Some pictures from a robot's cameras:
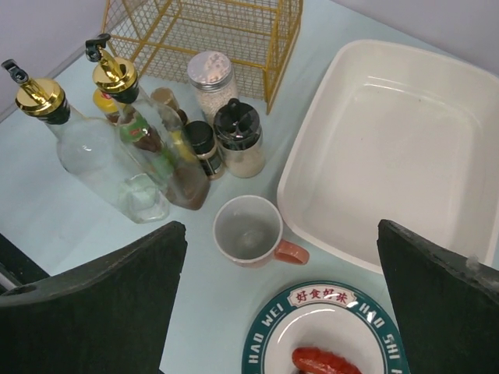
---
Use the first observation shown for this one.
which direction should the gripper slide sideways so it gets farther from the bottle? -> right
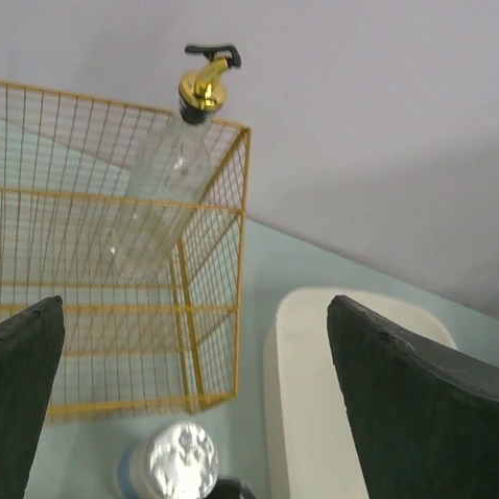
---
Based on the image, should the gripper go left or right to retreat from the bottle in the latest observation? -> right
